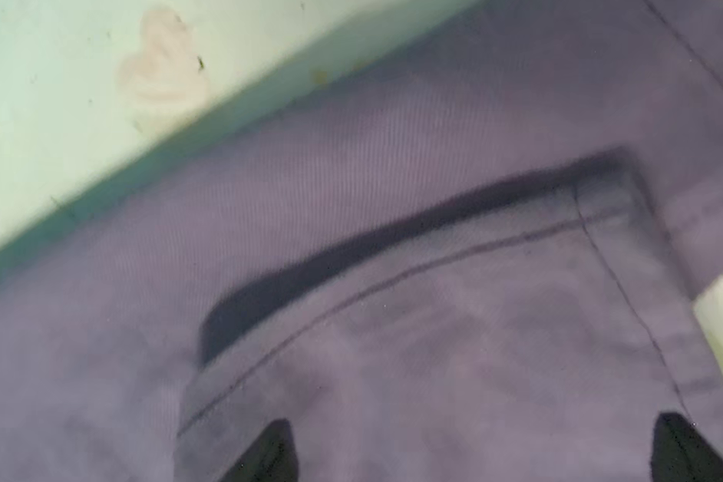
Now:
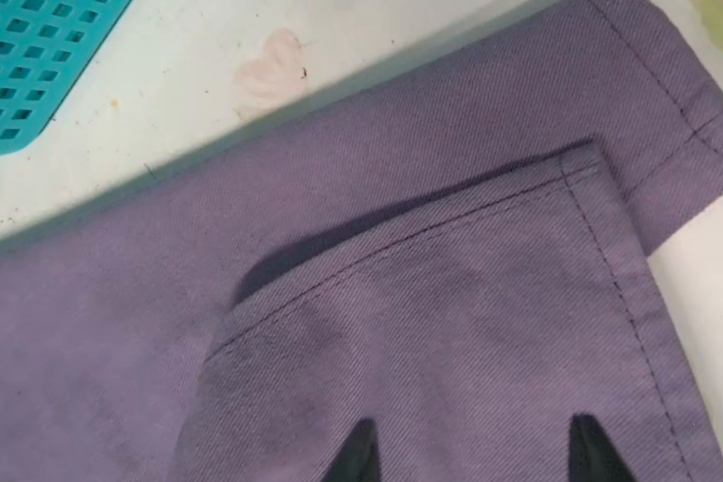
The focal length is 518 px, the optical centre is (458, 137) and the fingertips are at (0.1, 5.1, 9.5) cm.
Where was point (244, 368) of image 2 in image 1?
[219, 445]
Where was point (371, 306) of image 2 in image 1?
[357, 359]
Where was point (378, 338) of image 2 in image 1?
[370, 392]
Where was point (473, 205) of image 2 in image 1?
[463, 246]
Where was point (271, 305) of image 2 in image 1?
[237, 369]
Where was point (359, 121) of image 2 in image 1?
[300, 146]
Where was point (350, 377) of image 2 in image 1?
[346, 427]
